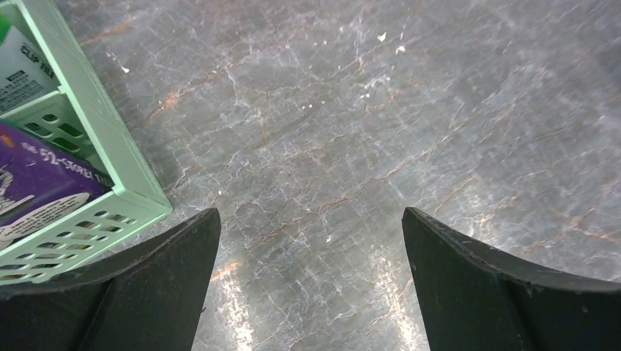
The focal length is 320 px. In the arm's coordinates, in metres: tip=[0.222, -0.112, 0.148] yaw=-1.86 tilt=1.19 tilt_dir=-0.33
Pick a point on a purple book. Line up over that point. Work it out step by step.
Purple book: at (50, 182)
Going straight down, the gripper lands at: (298, 243)
Gap right in the picture ≈ -0.137 m
Gap up in the picture ≈ 0.021 m
Picture right, in the arm's axes = (cos(yaw), sin(yaw)) = (cos(-1.86), sin(-1.86)) = (-0.285, -0.958)
Picture up, in the arm's axes = (-sin(yaw), cos(yaw)) = (0.958, -0.285)
Move = gap right · picture right + gap up · picture up = -0.137 · (-0.285, -0.958) + 0.021 · (0.958, -0.285) = (0.059, 0.125) m
New position = tip + move = (0.222, -0.112) + (0.059, 0.125) = (0.281, 0.013) m
Length of the move = √(0.059² + 0.125²) = 0.138 m
Lined up already (within 0.02 m)? 0.138 ≥ 0.02, so no
